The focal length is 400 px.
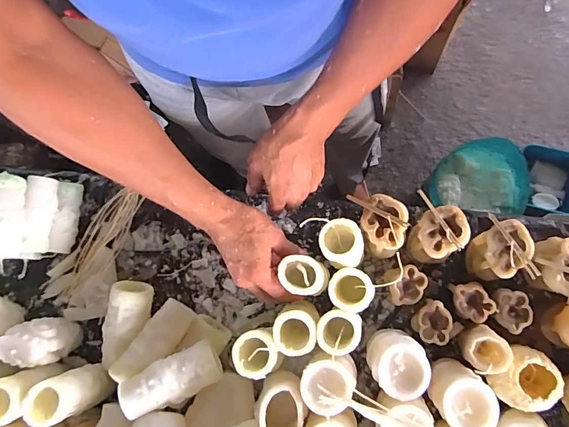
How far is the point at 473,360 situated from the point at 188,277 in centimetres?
39.1

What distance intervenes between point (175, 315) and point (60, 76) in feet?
1.042

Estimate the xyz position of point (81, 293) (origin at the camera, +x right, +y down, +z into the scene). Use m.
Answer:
(-0.275, 0.110, 0.587)

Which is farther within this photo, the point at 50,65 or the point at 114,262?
the point at 114,262

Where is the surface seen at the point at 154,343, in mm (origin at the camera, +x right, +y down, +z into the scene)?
(-161, 165, 527)

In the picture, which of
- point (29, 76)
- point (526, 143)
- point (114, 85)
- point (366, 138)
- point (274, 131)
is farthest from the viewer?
point (526, 143)

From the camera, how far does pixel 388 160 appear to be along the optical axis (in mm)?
1263

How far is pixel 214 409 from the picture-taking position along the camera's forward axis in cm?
50.5

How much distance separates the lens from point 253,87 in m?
0.535

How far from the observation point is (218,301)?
1.918 feet

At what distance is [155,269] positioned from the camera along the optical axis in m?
0.594

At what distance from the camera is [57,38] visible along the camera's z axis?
1.183 ft

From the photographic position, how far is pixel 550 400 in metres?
0.429

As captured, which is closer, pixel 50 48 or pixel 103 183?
pixel 50 48

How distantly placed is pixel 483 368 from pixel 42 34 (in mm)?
534

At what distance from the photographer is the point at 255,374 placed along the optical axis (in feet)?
1.495

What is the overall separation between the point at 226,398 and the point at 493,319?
1.161ft

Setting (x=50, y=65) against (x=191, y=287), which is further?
(x=191, y=287)

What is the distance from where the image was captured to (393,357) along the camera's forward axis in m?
0.443

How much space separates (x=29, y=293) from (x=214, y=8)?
1.755 feet

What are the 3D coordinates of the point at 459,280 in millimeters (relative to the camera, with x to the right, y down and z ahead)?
(250, 95, 541)

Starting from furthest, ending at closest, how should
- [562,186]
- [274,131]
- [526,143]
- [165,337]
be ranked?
[526,143] > [562,186] > [165,337] > [274,131]

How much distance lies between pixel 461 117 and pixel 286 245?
0.999 metres
